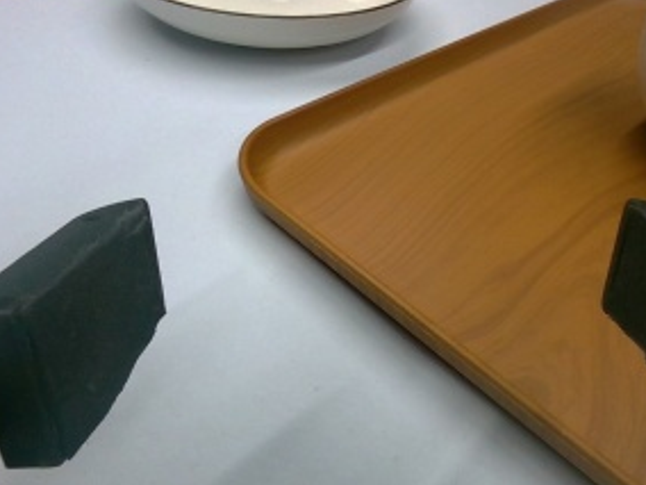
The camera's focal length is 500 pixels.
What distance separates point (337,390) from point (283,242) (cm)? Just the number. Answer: 5.9
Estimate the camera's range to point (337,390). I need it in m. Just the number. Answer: 0.134
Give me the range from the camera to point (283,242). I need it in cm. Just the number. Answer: 17.4
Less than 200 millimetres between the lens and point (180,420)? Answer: yes
